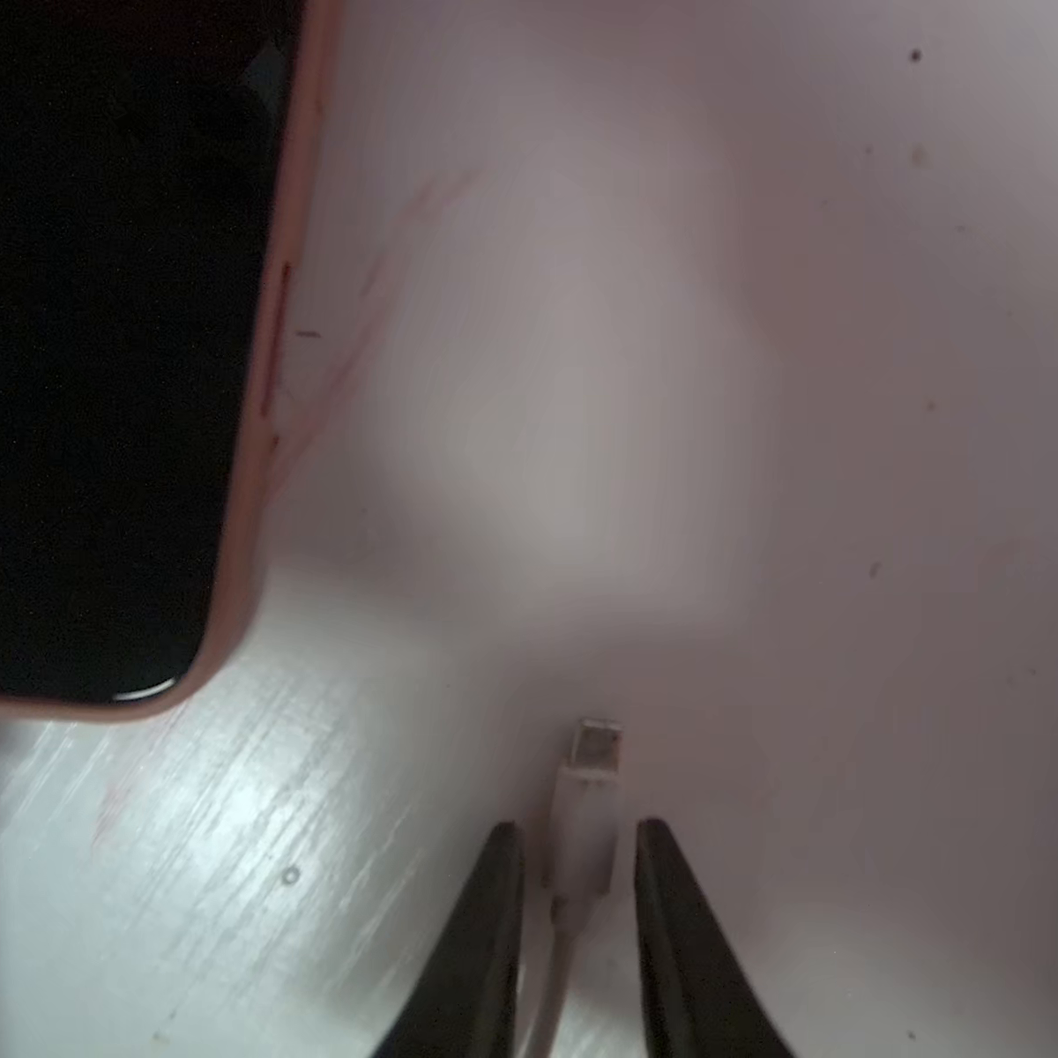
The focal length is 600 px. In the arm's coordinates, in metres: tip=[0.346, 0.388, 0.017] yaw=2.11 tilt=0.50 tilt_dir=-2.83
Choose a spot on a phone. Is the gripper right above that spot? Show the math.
Phone: at (27, 178)
Going straight down, the gripper lands at: (576, 860)
Offset right in the image ≈ -0.073 m
Offset up in the image ≈ 0.090 m
Image right, in the arm's axes = (cos(yaw), sin(yaw)) = (cos(2.11), sin(2.11)) = (-0.513, 0.858)
Image up, in the arm's axes = (-sin(yaw), cos(yaw)) = (-0.858, -0.513)
Move = offset right * image right + offset up * image up = -0.073 * (-0.513, 0.858) + 0.090 * (-0.858, -0.513) = (-0.040, -0.109) m
Goal = tip + move = (0.346, 0.388) + (-0.040, -0.109) = (0.306, 0.279) m
Distance to move = sqrt((-0.040)^2 + (-0.109)^2) = 0.116 m
Lined up (within 0.02 m)? 0.116 >= 0.02, so no
